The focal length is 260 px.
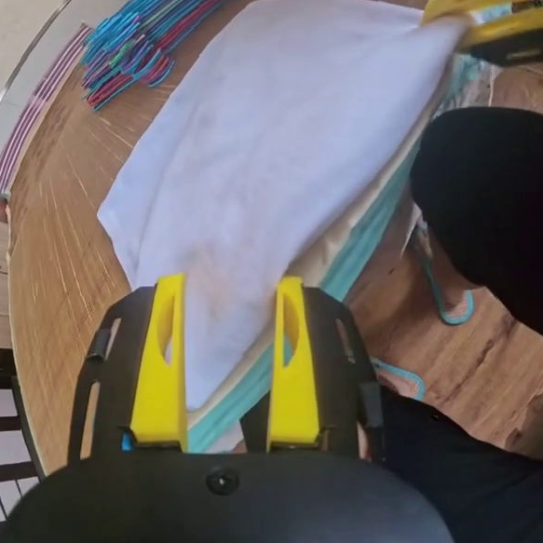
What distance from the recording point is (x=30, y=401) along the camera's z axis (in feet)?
1.553

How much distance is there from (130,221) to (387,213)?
0.310m

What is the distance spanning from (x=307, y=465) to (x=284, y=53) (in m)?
0.334

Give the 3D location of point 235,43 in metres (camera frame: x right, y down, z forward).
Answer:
(-0.036, -0.297, 0.265)

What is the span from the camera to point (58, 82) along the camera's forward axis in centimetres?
116.1

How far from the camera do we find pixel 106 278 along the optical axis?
354mm

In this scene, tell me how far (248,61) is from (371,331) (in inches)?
28.79

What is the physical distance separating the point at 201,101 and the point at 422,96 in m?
0.241

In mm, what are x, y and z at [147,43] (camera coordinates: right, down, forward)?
(-210, -425, 339)

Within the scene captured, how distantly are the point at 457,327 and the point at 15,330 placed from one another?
1.414 metres

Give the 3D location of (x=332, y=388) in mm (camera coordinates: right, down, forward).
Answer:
(19, 35, 74)

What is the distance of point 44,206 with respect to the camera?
65.0 cm

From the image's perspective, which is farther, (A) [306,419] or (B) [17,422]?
(B) [17,422]

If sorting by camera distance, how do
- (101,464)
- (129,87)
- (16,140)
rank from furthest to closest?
1. (16,140)
2. (129,87)
3. (101,464)

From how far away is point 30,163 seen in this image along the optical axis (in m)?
1.054

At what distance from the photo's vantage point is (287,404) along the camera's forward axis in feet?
0.225

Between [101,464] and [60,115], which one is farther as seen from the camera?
[60,115]

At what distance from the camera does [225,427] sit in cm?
23.1

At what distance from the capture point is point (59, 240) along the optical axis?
1.644ft

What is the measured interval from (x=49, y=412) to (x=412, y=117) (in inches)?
30.51

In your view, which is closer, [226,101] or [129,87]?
[226,101]

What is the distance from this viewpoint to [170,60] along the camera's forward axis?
16.10 inches

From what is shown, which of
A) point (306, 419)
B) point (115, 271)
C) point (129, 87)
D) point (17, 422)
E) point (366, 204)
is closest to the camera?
point (306, 419)
